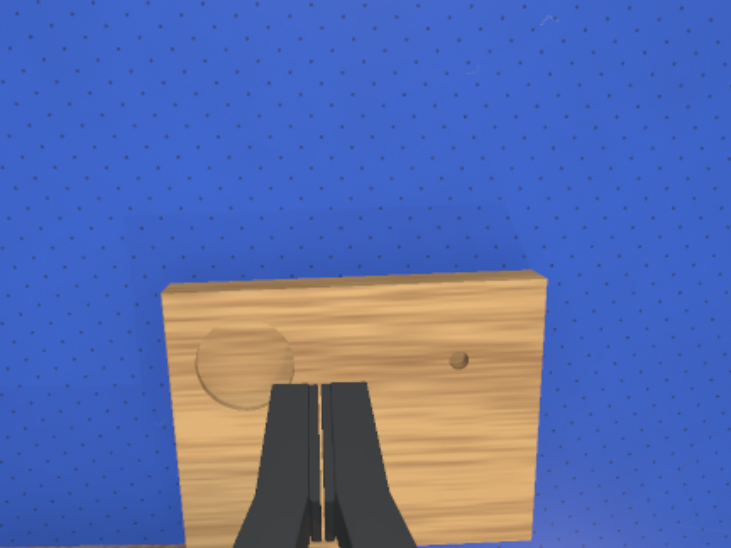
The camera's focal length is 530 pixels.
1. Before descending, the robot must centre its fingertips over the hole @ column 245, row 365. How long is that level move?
Around 30 mm
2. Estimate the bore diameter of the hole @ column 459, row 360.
Around 7 mm
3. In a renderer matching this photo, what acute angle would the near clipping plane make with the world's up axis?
Around 74°
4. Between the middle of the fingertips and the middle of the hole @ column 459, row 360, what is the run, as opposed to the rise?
Around 55 mm
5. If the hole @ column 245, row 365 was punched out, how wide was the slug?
Around 37 mm
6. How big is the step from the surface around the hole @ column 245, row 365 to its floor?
Around 3 mm
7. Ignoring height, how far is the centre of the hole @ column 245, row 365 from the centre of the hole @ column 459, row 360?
Around 80 mm
